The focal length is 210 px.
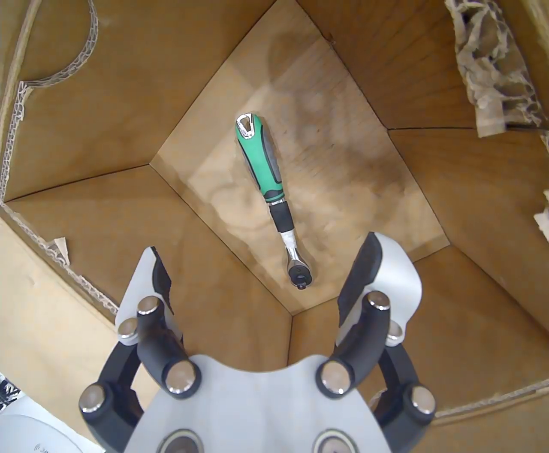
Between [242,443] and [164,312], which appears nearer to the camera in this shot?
[242,443]

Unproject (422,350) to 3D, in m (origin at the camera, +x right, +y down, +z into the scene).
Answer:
(0.127, 0.107, 0.165)

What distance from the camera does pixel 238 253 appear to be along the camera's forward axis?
284mm

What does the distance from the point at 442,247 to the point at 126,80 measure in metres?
0.329

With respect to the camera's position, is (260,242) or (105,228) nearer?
(105,228)

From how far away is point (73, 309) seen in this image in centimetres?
13.2

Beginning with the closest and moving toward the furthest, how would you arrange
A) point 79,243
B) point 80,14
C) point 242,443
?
point 242,443 → point 80,14 → point 79,243

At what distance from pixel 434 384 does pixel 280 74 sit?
28.7 centimetres

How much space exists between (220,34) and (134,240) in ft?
0.612

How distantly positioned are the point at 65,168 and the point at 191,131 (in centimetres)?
12.2

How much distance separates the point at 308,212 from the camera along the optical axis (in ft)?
0.799

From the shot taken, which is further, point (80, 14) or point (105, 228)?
point (105, 228)

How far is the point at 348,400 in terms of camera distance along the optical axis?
0.191 ft

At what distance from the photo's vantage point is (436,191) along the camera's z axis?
0.175 m

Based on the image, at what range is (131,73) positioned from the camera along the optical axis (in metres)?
0.122

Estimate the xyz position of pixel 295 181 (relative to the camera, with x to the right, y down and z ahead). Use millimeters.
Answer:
(28, -45, 232)

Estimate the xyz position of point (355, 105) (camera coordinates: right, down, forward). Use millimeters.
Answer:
(81, -111, 193)

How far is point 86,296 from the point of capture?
13.4 centimetres

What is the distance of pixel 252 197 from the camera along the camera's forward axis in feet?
0.817

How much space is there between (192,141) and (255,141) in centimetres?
8.3

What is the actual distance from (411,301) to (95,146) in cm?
22.2

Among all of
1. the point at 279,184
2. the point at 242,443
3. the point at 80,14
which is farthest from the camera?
the point at 279,184

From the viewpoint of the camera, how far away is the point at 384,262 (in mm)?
81
